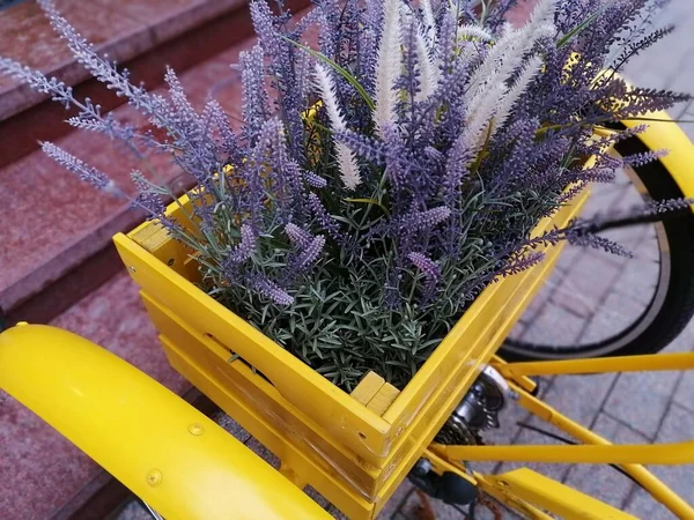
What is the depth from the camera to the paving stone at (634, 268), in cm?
195.1
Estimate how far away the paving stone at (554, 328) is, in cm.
182.1
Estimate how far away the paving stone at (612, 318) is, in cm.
185.4
